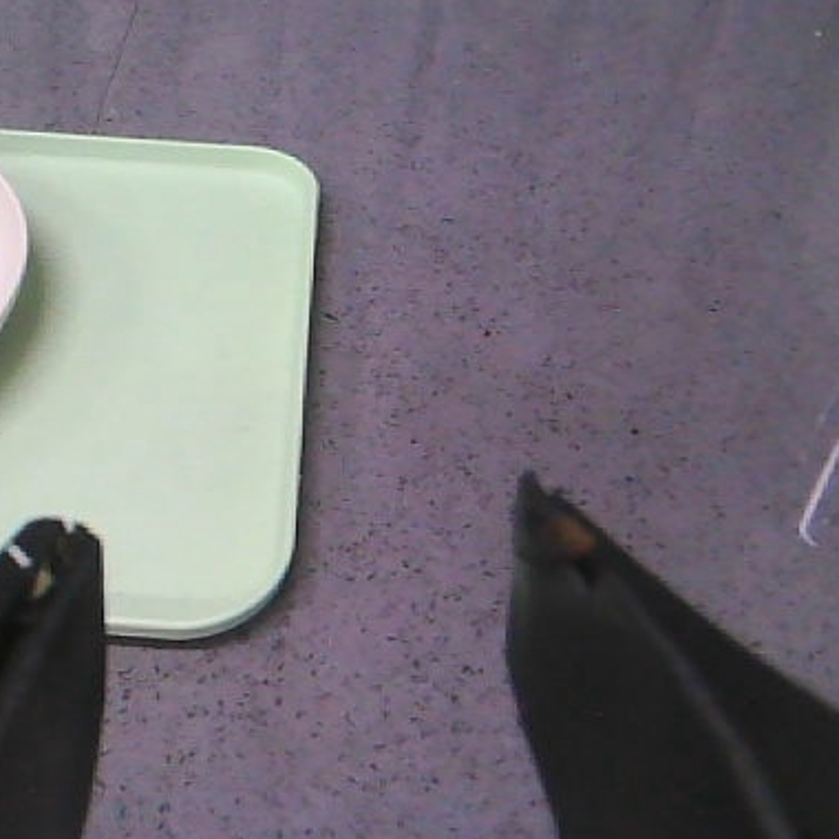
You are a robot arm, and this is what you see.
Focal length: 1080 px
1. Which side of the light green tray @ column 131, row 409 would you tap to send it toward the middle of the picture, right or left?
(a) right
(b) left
b
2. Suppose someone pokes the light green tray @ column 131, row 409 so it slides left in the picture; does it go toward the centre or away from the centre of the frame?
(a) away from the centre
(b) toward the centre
a
